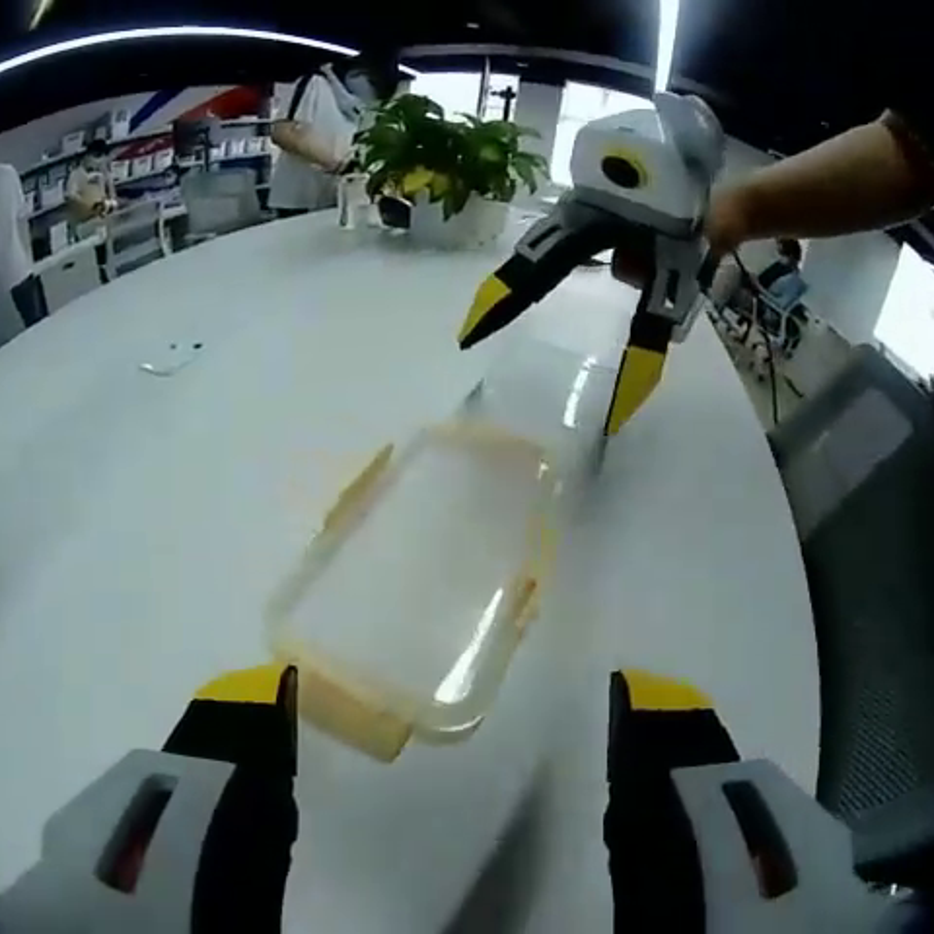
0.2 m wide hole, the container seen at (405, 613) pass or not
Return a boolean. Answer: True
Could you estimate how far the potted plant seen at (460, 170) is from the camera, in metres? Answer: About 0.595 m from the camera.
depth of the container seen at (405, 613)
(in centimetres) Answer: About 18.3 cm from the camera.
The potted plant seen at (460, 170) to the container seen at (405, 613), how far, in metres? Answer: My estimate is 0.750 m.
